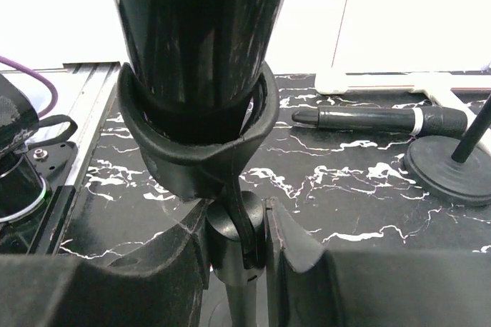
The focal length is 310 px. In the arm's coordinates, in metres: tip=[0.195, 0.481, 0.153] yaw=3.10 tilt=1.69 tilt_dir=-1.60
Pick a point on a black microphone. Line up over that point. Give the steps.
Black microphone: pixel (422, 121)
Spot straight below the gripper: (237, 314)
Error right in the picture ≈ 0.241 m
Error up in the picture ≈ 0.239 m
Picture right, in the arm's axes = (cos(yaw), sin(yaw)) = (cos(3.10), sin(3.10)) = (-0.999, 0.042)
Picture up, in the arm's axes = (-sin(yaw), cos(yaw)) = (-0.042, -0.999)
Move = error right × picture right + error up × picture up = 0.241 × (-0.999, 0.042) + 0.239 × (-0.042, -0.999) = (-0.251, -0.229) m
Target = tip + move = (0.195, 0.481) + (-0.251, -0.229) = (-0.056, 0.252) m
Distance to move = √((-0.251)² + (-0.229)²) = 0.340 m
Lined up before the move (within 0.02 m)? 0.340 ≥ 0.02, so no
